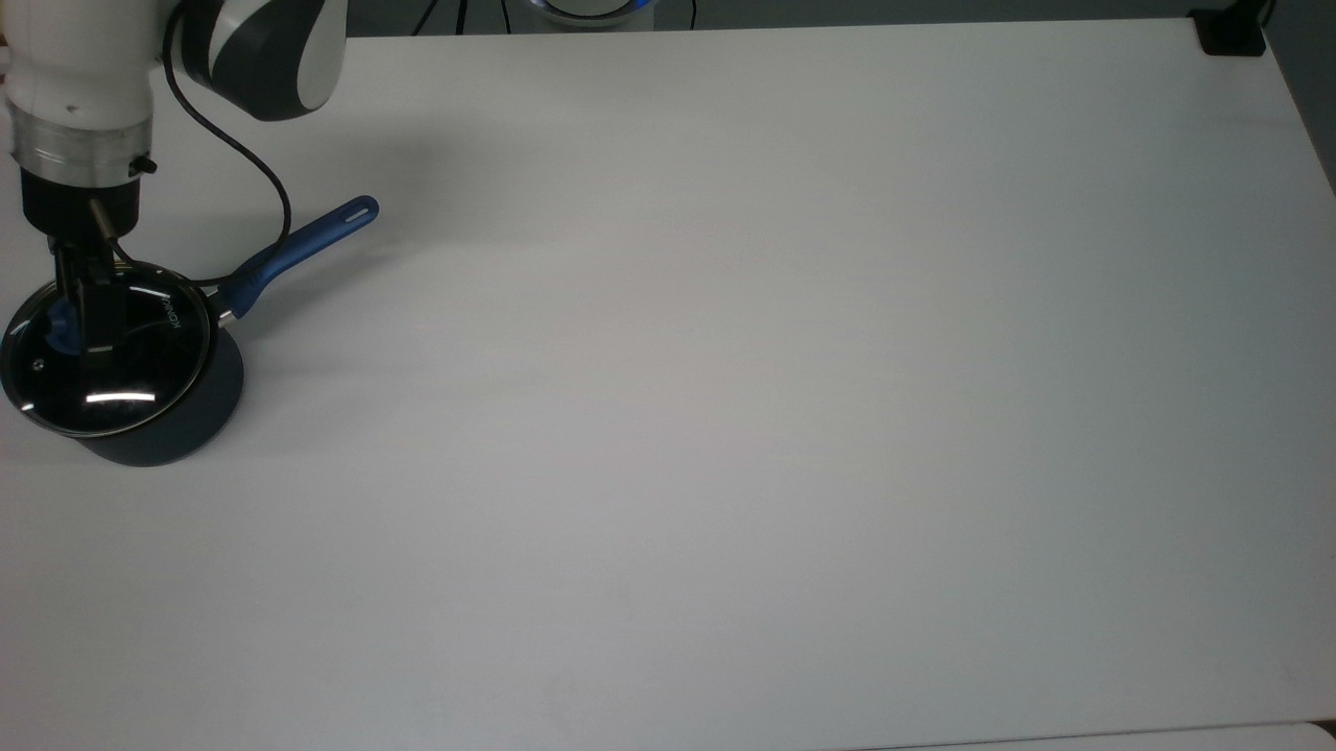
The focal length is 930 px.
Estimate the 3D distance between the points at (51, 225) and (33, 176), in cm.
3.5
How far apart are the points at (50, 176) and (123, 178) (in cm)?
4.3
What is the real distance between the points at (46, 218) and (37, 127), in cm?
7.8
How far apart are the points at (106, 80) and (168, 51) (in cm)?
6.4
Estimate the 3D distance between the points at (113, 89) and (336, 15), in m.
0.15
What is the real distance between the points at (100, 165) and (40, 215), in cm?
6.9
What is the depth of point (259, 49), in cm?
63.0
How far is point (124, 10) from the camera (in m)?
0.58
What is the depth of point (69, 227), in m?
0.66
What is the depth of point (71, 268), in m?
0.70
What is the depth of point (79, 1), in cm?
55.6
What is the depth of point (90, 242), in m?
0.68
